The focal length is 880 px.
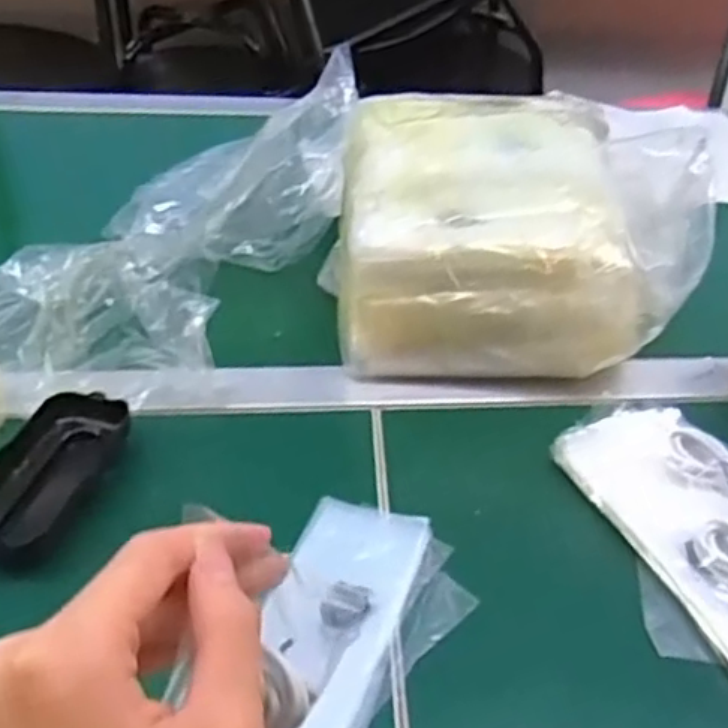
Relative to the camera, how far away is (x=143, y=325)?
1.762ft

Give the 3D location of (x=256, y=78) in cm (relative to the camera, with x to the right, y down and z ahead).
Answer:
(-18.4, -49.9, 155.0)

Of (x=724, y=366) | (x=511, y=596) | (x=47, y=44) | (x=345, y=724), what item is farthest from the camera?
(x=47, y=44)

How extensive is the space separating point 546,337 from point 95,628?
0.387 metres

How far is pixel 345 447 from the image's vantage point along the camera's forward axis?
564 mm

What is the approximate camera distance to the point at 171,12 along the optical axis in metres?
1.517

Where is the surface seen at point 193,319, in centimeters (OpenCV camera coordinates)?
(-10.0, -2.6, 53.3)

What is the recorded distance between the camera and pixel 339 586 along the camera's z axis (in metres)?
0.455

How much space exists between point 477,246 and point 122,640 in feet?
1.157

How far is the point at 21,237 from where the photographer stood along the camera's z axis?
6.548 ft

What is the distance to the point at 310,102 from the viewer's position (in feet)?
2.151

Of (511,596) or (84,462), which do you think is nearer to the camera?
(511,596)

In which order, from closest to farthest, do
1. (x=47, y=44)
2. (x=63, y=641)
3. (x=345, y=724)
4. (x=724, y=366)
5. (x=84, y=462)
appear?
1. (x=63, y=641)
2. (x=345, y=724)
3. (x=84, y=462)
4. (x=724, y=366)
5. (x=47, y=44)

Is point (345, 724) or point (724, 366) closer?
point (345, 724)

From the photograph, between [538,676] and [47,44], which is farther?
[47,44]

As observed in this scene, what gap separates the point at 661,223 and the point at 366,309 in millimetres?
195

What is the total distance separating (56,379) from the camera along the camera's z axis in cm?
55.5

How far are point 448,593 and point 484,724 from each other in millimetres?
70

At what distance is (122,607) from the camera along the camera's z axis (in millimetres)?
237

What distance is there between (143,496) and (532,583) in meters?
0.229

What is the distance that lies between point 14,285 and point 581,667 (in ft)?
1.331

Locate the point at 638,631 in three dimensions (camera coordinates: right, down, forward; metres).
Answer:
(0.140, 0.136, 0.436)

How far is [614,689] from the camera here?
1.351ft
